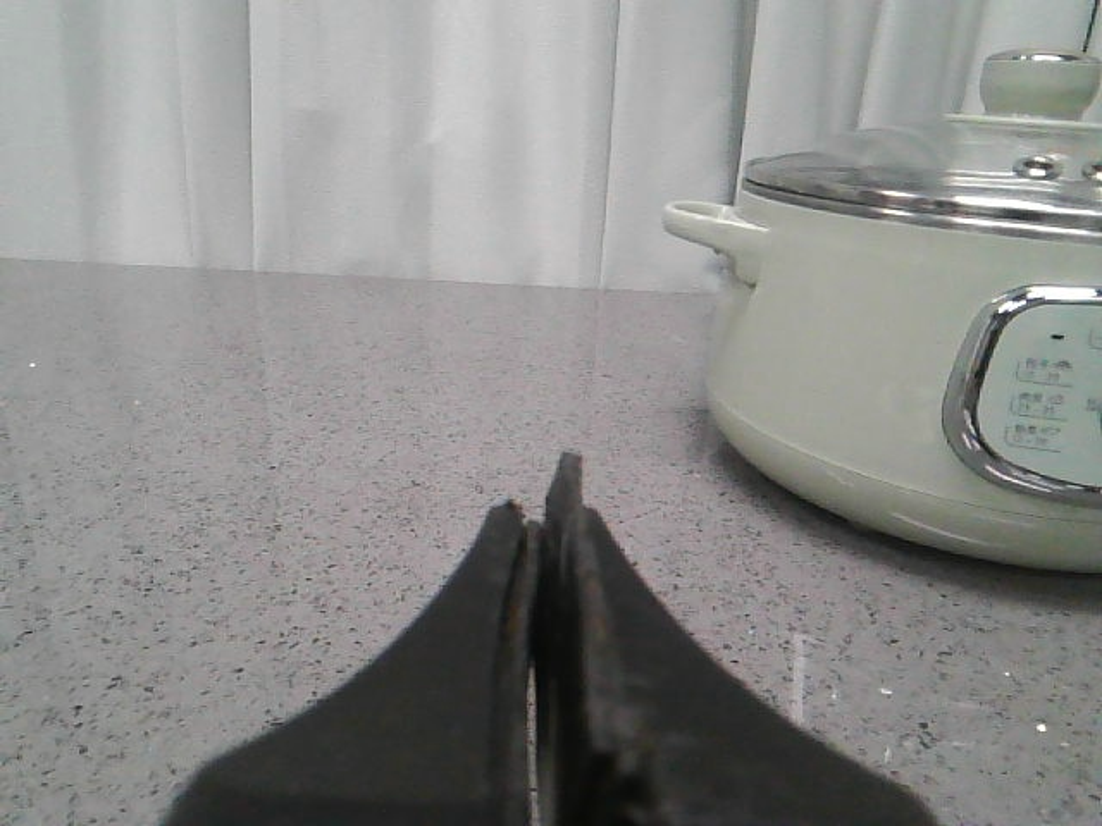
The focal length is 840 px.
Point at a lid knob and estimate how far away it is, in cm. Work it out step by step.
Position in the image: (1037, 78)
Endpoints: (1040, 50), (1040, 117)
Apparent span = 117 - 50 = 67 px
Real span ≈ 2.7 cm
Distance from the camera = focal length · real span / apparent span = 840 · 2.7 / 67 = 33.9 cm
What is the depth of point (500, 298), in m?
0.736
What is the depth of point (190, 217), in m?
0.762
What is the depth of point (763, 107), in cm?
72.7
